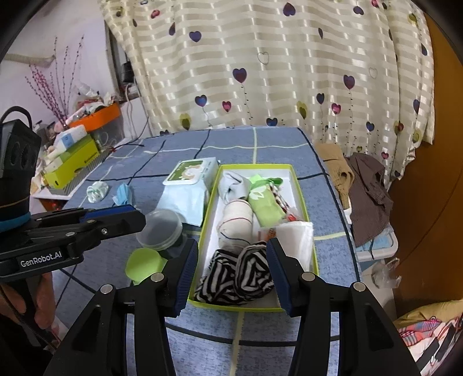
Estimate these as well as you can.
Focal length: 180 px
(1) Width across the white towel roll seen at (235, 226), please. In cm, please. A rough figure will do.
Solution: 5 cm
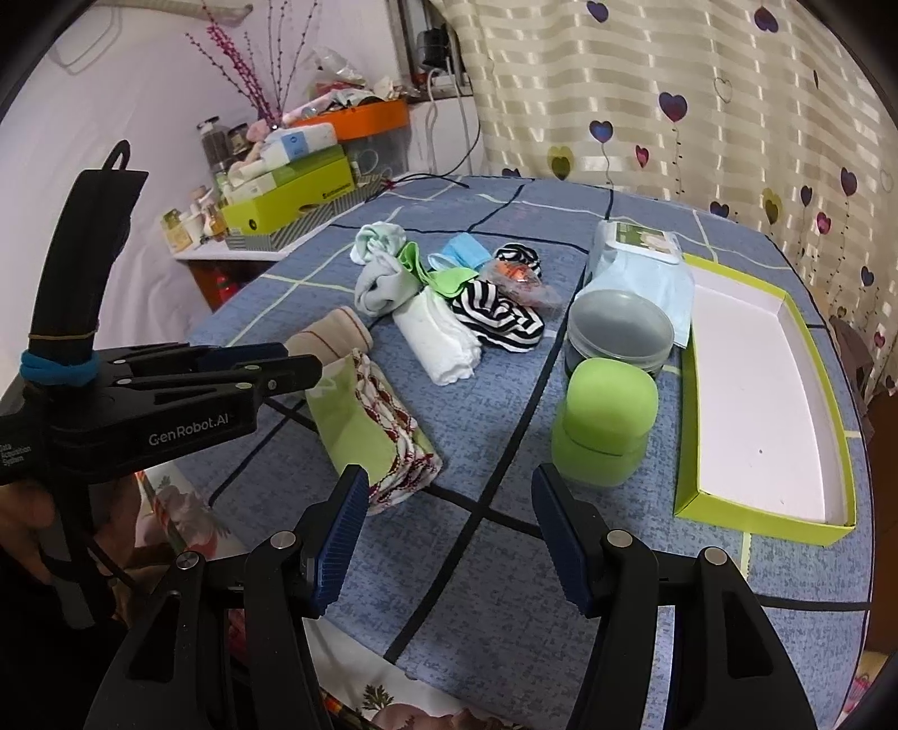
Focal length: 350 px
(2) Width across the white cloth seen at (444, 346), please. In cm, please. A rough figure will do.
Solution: 4 cm
